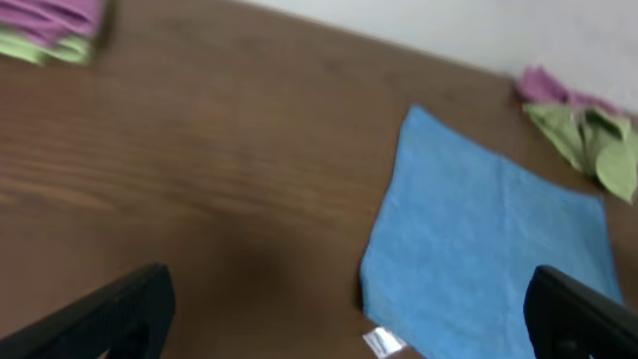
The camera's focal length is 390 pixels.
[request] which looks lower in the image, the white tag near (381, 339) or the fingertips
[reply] The white tag near (381, 339).
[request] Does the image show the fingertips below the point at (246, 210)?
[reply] Yes.
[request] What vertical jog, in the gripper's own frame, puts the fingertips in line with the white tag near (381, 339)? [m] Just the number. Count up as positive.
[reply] -0.196
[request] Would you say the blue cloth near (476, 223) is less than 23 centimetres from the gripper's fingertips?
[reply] No.
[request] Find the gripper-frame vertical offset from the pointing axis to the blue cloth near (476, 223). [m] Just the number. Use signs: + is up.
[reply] -0.193
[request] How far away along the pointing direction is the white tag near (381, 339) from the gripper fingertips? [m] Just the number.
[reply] 0.134
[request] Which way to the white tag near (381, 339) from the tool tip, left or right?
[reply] right
